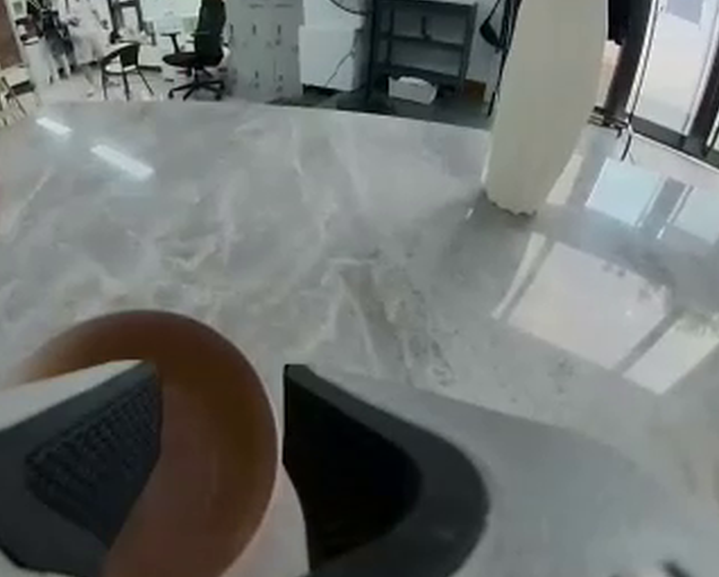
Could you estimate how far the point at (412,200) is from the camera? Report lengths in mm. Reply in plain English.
Maybe 310 mm.
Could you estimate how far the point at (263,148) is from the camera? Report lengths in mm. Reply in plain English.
Maybe 349 mm.
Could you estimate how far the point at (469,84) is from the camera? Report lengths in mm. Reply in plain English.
Maybe 2575 mm.
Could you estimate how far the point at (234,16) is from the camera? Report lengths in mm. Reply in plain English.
Maybe 2389 mm.
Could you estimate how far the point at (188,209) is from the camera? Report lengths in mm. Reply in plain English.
Maybe 266 mm.
